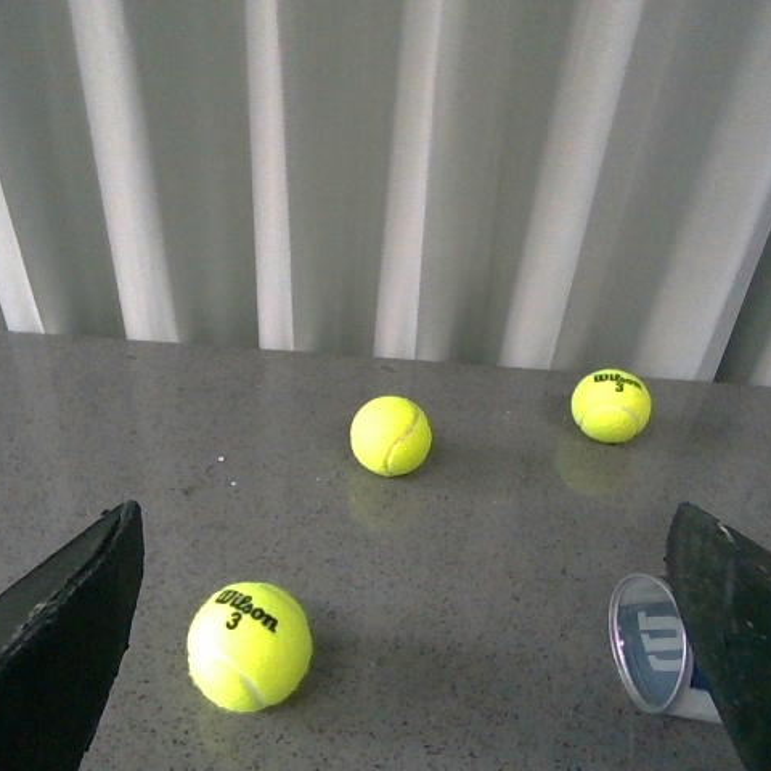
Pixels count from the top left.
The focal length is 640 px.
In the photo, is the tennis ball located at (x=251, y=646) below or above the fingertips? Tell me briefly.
In the photo, the tennis ball located at (x=251, y=646) is below the fingertips.
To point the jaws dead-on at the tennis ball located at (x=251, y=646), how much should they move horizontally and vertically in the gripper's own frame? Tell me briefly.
0.055 metres to the left and 0.207 metres down.
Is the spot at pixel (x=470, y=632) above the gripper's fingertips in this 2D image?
No.
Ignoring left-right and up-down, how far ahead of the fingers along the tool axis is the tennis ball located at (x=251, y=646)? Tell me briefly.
0.143 metres forward.
